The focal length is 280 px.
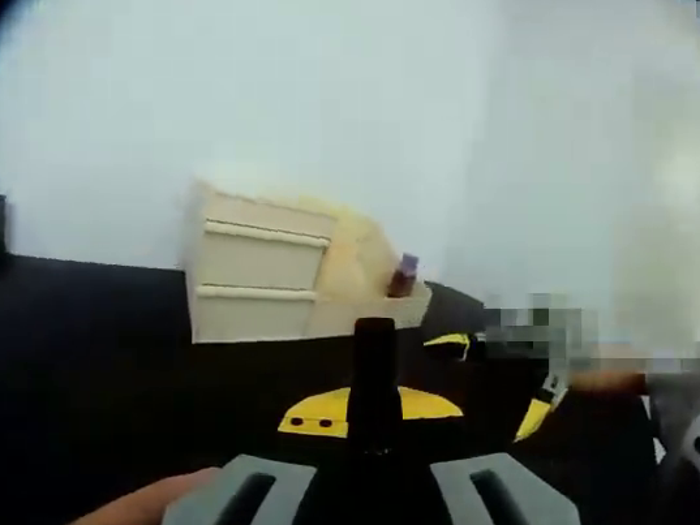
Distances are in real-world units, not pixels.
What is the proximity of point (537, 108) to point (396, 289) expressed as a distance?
2.322 feet

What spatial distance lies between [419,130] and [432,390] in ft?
1.850

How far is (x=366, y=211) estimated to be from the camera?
584 millimetres

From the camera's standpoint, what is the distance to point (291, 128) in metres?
0.421

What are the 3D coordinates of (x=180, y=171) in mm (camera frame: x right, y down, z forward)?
(-255, -136, 341)

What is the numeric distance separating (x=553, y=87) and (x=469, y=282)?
0.677m

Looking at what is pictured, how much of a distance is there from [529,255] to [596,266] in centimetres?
19.7

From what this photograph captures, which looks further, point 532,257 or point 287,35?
point 532,257

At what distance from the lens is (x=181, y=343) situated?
227 millimetres

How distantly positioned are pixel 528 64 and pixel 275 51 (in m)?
0.783

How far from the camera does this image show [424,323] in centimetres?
46.5

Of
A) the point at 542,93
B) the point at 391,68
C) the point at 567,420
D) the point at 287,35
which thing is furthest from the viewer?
the point at 542,93

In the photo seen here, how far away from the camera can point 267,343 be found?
28.3 cm

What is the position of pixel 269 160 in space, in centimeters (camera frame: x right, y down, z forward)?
(-13.5, -16.7, 42.1)

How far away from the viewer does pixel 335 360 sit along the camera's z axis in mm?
288

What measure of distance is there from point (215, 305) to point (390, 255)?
0.342 meters

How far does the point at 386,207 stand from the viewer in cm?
61.4

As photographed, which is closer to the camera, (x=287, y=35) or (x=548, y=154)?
(x=287, y=35)

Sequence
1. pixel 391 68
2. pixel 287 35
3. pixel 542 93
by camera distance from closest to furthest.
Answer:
pixel 287 35
pixel 391 68
pixel 542 93

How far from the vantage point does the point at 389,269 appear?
49.6cm

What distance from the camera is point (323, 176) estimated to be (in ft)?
1.615

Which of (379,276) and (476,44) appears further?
(476,44)

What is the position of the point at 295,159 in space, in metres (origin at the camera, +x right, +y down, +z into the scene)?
(-0.096, -0.176, 0.447)
